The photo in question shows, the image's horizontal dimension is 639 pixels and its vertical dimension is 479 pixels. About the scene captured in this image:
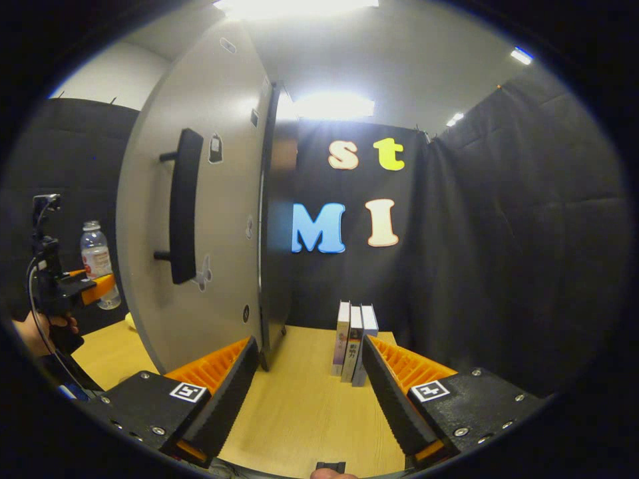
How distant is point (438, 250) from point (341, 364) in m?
0.720

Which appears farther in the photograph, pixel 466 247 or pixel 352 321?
pixel 466 247

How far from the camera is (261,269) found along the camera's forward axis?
46.5cm

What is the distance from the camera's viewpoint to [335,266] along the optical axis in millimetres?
1042

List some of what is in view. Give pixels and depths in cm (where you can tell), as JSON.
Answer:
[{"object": "black handle", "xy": [184, 207]}, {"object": "table", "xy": [303, 405], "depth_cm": 35.5}, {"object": "bottle", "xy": [96, 259]}]

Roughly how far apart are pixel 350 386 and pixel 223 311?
42.1 centimetres

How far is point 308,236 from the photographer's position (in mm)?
1099

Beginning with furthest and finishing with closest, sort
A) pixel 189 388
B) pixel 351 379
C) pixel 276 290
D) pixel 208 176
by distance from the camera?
pixel 276 290, pixel 351 379, pixel 208 176, pixel 189 388

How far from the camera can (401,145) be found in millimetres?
1164

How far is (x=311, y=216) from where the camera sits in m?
1.114

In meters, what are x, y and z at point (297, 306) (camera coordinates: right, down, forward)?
(-0.109, 0.377, 1.010)

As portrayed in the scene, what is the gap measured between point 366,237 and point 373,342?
96.4 centimetres

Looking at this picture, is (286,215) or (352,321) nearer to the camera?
(352,321)

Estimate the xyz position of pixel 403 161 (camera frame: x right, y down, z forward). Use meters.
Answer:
(0.503, -0.527, 1.135)

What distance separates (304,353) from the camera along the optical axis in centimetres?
60.2

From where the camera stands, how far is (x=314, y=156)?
1173 mm

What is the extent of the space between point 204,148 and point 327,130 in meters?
1.209

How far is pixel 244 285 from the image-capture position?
0.378 metres
